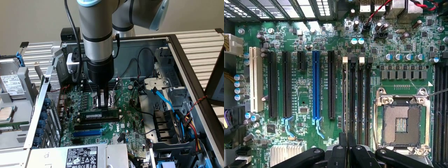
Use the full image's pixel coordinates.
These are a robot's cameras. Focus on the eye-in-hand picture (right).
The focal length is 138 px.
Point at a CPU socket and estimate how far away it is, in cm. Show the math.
Position in the image: (402, 122)
Edges: (401, 146), (402, 104)
Size in pixels = √((402 − 401)² + (146 − 104)²) = 42 px
Actual size ≈ 5.8 cm
Distance from the camera = focal length × actual size ÷ size in pixels = 138 × 5.8 ÷ 42 = 19.1 cm
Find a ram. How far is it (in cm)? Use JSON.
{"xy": [345, 98], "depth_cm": 19.1}
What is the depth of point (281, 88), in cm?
19.4
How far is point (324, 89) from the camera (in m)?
0.19
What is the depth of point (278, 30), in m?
0.19
